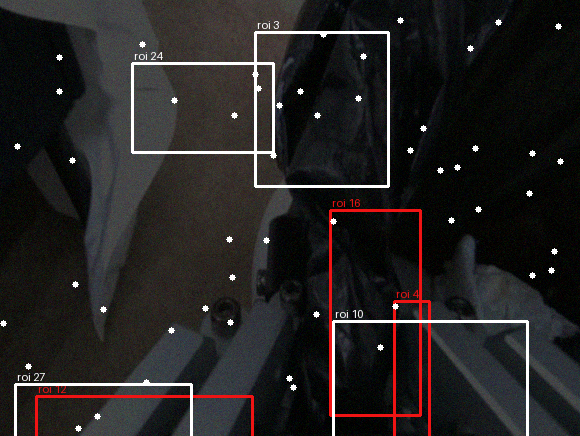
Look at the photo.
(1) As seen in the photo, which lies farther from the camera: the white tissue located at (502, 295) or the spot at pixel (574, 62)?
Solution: white tissue located at (502, 295)
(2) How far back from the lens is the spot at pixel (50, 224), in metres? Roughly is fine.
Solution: 0.47
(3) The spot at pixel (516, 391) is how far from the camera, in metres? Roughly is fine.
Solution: 0.07
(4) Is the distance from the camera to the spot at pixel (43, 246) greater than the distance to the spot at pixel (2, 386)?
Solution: yes
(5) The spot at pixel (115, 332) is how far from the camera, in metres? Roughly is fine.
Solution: 0.41
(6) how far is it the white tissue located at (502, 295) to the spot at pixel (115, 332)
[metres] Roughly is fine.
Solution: 0.41
